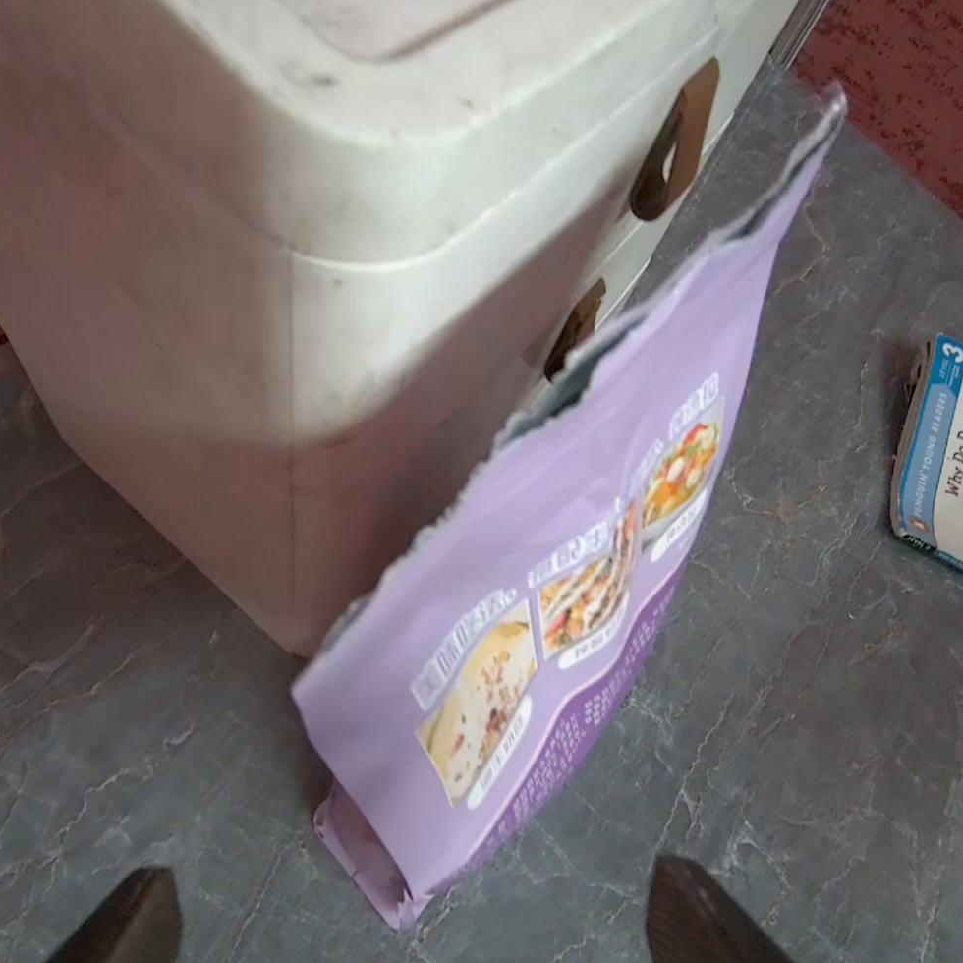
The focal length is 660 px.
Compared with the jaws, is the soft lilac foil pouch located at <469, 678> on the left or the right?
Right.

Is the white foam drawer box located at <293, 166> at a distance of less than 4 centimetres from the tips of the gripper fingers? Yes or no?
No.

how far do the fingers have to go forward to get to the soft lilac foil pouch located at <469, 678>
2.3 inches.

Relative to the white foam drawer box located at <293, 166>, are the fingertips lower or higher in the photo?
Lower.

